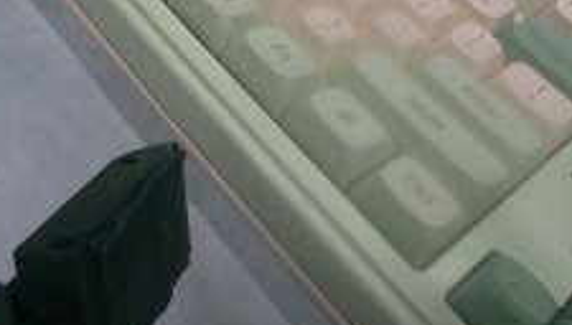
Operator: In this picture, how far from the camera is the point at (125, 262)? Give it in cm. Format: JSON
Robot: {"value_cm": 7.4}
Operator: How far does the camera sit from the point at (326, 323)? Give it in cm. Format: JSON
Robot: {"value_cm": 12.6}
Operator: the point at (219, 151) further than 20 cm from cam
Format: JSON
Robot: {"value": false}
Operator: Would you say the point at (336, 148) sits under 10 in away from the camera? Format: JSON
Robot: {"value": true}
